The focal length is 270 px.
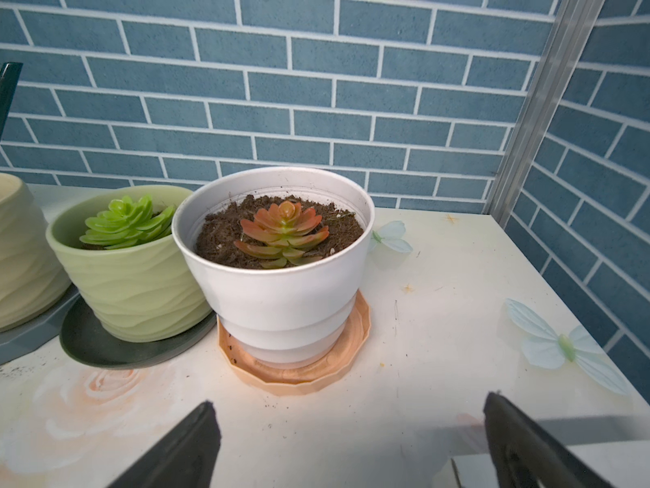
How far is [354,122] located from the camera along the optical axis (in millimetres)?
428

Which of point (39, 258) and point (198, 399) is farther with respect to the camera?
point (39, 258)

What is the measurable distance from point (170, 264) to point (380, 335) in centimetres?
18.8

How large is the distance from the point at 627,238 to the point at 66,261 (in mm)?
499

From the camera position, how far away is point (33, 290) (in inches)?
9.85

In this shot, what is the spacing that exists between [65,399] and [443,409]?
283 millimetres

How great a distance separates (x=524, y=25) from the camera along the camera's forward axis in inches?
13.95

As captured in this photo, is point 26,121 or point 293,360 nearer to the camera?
point 293,360

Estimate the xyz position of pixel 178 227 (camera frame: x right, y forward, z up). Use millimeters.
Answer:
(-88, 173, 9)

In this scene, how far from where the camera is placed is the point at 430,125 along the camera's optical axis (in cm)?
42.5

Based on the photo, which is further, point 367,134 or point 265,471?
point 367,134

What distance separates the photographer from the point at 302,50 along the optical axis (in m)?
0.382

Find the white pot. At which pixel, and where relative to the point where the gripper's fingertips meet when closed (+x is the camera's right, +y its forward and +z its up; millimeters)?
(289,295), offset (-27, 60, 27)

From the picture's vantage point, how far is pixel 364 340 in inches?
9.22

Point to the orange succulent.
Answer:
[281,234]

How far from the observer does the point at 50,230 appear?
0.673ft

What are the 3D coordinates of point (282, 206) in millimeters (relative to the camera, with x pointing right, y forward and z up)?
(-29, 197, 24)

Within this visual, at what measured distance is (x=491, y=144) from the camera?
0.436 m
